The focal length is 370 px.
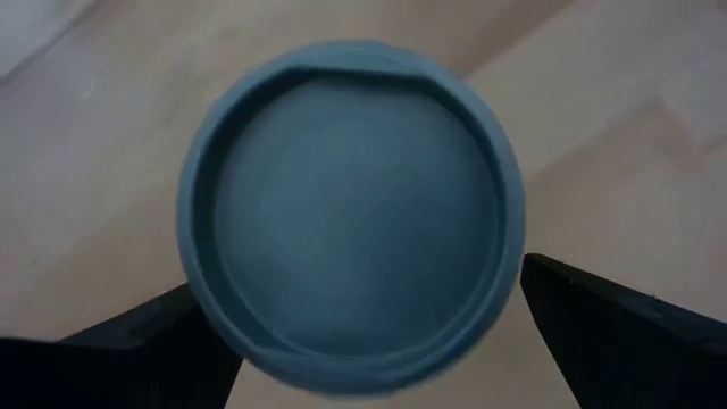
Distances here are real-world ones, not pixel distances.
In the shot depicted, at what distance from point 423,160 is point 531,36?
0.350 feet

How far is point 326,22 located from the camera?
0.514 feet

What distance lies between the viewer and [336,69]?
2.89 inches

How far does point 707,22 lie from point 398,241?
0.506 feet

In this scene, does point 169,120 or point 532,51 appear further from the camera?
point 169,120

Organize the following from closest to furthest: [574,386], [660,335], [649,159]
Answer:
[660,335]
[574,386]
[649,159]

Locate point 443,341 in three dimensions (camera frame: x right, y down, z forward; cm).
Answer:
(1.5, 2.6, 7.1)

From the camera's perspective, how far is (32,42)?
17.9cm

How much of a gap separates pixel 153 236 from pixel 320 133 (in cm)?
13.2

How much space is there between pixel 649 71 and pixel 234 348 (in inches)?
6.64

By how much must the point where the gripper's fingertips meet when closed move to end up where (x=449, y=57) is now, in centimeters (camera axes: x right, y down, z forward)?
(2.4, -8.0, 3.9)

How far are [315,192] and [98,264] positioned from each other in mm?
156

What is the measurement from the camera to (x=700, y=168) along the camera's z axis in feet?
0.45

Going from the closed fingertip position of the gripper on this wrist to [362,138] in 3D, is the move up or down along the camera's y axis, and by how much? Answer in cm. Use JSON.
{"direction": "up", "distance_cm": 3.3}

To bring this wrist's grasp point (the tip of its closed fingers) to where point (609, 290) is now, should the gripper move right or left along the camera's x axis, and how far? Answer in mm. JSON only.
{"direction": "right", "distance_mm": 43}

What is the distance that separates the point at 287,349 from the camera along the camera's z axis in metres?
0.07

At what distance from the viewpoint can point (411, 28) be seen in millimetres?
151

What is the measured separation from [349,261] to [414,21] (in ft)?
0.39

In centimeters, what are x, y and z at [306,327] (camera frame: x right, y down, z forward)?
(-1.2, 2.5, 7.5)

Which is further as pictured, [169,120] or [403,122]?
[169,120]

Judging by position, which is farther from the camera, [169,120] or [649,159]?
[169,120]

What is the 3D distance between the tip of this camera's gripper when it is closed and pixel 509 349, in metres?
0.07

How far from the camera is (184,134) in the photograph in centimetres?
16.7

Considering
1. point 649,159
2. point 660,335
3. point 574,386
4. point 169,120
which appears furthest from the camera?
point 169,120

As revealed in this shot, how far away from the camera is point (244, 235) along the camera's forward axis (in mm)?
77

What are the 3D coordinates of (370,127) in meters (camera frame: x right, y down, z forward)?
(0.001, -0.016, 0.075)

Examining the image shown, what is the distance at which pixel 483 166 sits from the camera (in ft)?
0.23
